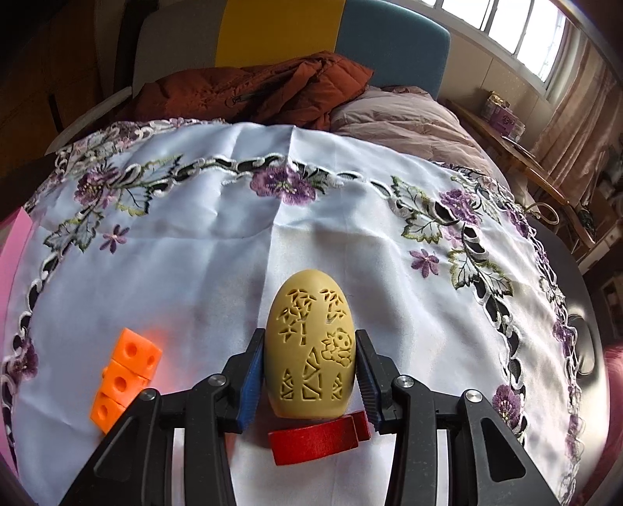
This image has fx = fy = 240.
**Question:** If you ran a tape measure from the lens to each object, which of the tan carved egg at [310, 331] or the brown jacket at [253, 90] would give the larger reading?
(1) the tan carved egg
(2) the brown jacket
**Answer:** (2)

**Question:** If fog creeps into the image from the top edge, which of the tan carved egg at [310, 331] or the brown jacket at [253, 90] is swallowed first?
(1) the tan carved egg
(2) the brown jacket
**Answer:** (2)

